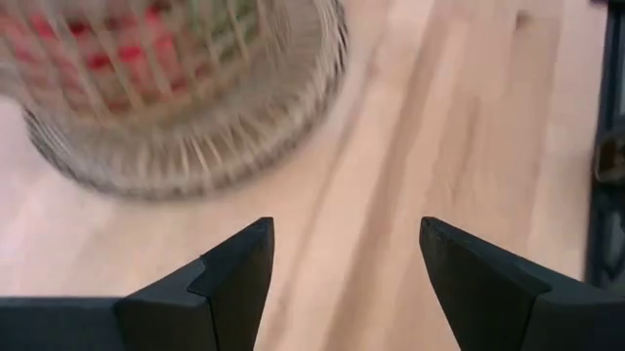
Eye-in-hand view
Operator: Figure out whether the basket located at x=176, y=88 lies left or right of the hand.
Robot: Looks like left.
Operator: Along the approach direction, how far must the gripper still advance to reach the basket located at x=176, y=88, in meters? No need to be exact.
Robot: 0.15 m from the fingertips.
